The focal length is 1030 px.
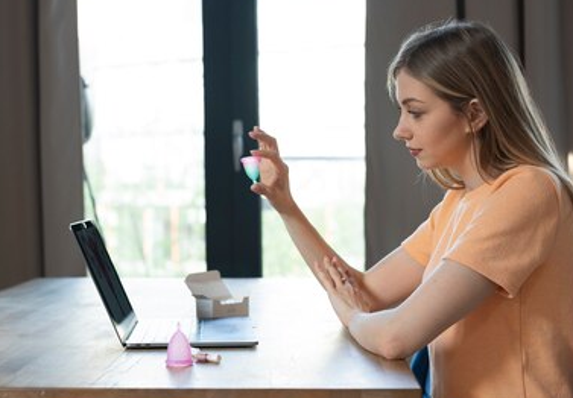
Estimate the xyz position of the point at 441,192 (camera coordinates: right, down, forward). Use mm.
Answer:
(514, -22, 3421)

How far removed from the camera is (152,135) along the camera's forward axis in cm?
377

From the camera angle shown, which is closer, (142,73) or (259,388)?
(259,388)

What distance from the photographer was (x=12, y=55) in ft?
11.6

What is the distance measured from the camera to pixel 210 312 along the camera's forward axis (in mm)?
2075

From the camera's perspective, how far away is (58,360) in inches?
61.2

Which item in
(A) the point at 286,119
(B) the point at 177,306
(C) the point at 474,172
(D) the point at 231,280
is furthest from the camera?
(A) the point at 286,119

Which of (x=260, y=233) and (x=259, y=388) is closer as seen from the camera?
(x=259, y=388)

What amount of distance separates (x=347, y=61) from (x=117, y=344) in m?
2.15

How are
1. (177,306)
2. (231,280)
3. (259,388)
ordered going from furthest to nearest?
(231,280)
(177,306)
(259,388)

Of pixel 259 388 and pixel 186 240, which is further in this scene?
pixel 186 240

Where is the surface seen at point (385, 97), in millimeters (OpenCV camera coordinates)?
(323, -331, 3376)

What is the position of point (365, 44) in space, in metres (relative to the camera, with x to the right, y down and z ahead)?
(0.26, -0.51, 3.42)

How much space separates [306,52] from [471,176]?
2018 mm

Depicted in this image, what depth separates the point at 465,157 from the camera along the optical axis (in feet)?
5.67

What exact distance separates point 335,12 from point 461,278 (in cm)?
233

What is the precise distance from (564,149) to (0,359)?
88.6 inches

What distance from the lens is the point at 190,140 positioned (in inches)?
148

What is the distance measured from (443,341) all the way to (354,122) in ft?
6.90

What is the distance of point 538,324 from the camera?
5.16 ft

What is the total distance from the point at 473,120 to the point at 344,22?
6.79 ft

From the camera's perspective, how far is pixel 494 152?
166cm

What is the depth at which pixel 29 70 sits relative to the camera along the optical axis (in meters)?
3.51
